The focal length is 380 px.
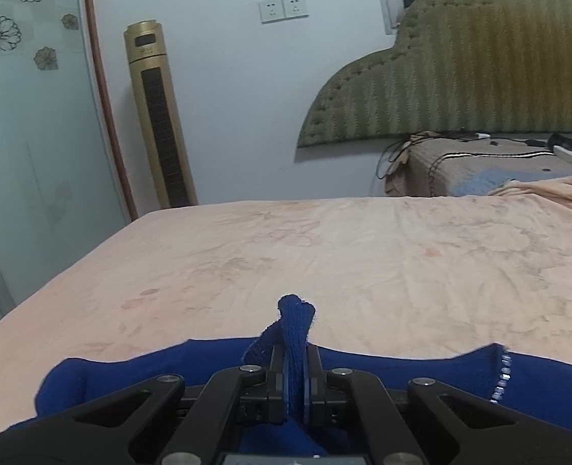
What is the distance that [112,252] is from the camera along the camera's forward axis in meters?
0.60

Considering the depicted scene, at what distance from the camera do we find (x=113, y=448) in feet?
0.17

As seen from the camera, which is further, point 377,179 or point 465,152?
point 377,179

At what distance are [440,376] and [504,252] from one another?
23.4 cm

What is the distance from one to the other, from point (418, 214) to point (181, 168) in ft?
2.92

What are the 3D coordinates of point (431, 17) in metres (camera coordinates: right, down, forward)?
(0.524, -0.802, 1.143)

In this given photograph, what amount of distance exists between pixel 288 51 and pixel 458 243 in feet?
3.62

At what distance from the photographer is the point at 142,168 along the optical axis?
149.1cm

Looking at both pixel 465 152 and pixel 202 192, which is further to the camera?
pixel 202 192

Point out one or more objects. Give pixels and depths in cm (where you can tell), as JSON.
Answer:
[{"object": "green padded headboard", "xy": [501, 77], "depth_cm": 118.8}, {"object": "gold tower fan", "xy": [159, 117], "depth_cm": 115.2}, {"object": "glass door", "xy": [4, 128]}]

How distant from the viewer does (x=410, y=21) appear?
1.17m

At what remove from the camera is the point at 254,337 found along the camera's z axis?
0.34 metres

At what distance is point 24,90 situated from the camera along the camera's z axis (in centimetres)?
90.4

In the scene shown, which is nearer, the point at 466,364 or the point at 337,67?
the point at 466,364

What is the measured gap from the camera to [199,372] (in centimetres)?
29.4

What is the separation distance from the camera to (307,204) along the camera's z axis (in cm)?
67.8

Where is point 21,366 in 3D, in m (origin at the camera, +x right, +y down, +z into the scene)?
(-0.301, 0.143, 0.325)

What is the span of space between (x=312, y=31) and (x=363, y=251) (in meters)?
1.10
